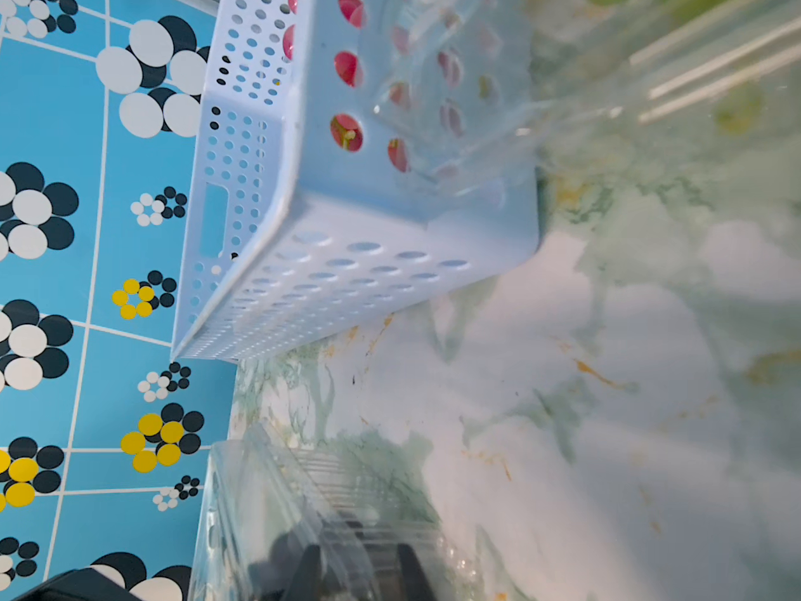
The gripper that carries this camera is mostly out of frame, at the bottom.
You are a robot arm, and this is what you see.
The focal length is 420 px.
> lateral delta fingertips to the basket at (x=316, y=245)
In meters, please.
It's 0.008 m to the left.
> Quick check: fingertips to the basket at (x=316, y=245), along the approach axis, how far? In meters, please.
Approx. 0.045 m.
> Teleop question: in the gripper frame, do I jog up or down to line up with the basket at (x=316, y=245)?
Move up.
